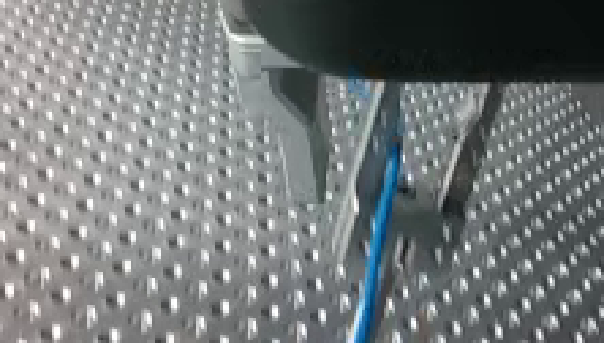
<question>Q: distance between the point at (442, 110) and the small metal clip at (425, 210)?</question>
<answer>I'd say 0.348 metres.</answer>
<question>Q: distance between the point at (110, 319) and the point at (300, 210)?</question>
<answer>I'd say 0.115 metres.</answer>
<question>Q: distance between the point at (278, 183) and the point at (151, 132)?</question>
<answer>I'd say 0.074 metres.</answer>
<question>Q: distance between the point at (463, 308) and the point at (4, 107)?</question>
<answer>I'd say 0.251 metres.</answer>
<question>So which is further, the small metal clip at (425, 210) or the point at (110, 319)?</question>
<answer>The point at (110, 319), I'd say.</answer>
<question>How far is the point at (300, 210) from me, looking through this camera?</question>
<answer>The depth is 0.411 metres.</answer>
<question>the depth at the point at (278, 183)?</question>
<answer>Roughly 0.430 metres.</answer>
